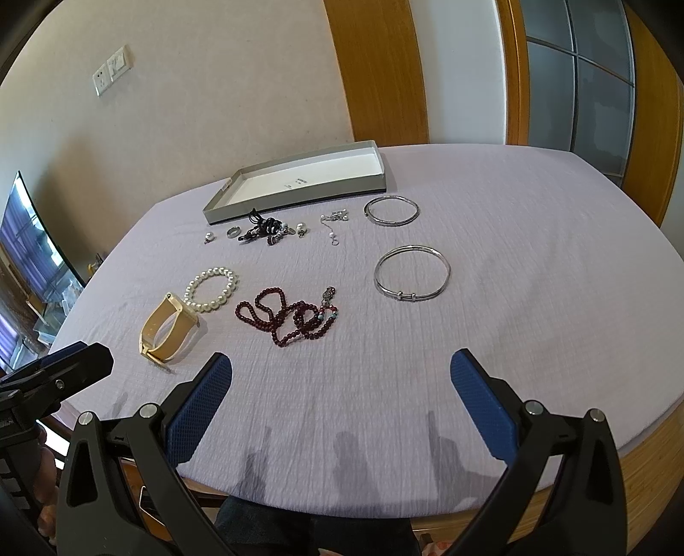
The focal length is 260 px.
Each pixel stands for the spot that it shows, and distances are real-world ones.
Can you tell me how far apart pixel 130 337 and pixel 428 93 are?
669 mm

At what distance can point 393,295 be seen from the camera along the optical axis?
0.232 m

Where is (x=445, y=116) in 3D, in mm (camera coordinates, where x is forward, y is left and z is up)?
(459, -227, 349)

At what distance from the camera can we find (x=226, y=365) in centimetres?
10.3

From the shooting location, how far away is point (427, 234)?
28.5 centimetres

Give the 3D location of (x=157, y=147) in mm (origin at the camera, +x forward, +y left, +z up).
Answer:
(534, 505, 365)

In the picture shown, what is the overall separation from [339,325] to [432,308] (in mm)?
82

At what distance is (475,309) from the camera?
20.6 cm

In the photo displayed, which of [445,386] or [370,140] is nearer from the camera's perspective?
[445,386]

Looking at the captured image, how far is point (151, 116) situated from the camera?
1.525ft

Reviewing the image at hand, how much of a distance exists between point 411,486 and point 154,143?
0.855 meters

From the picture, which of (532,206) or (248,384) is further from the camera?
(532,206)

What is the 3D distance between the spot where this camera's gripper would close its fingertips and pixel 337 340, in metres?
0.085

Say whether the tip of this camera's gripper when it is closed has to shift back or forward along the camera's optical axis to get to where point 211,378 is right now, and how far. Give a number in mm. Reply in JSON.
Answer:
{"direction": "back", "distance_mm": 41}

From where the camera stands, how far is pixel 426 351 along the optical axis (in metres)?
0.190

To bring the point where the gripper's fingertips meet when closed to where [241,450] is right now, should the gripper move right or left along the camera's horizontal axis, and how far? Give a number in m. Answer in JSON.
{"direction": "left", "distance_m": 0.075}

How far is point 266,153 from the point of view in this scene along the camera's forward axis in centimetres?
56.4

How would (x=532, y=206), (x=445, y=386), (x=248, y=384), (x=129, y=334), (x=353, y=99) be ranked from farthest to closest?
(x=353, y=99) → (x=532, y=206) → (x=129, y=334) → (x=248, y=384) → (x=445, y=386)

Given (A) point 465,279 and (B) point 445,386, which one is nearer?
(B) point 445,386

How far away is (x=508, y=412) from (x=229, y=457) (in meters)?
0.187

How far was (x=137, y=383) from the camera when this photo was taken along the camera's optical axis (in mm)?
208

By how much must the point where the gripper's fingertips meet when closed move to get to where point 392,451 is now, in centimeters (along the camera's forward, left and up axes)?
(1.4, -3.3, -7.5)

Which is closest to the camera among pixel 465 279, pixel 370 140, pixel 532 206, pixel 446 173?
pixel 465 279

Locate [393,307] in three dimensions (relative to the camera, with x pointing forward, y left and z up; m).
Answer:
(0.225, -0.047, -0.024)

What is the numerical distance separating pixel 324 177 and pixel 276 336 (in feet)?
1.048

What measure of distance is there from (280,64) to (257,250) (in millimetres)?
420

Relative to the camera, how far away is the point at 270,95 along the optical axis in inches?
18.05
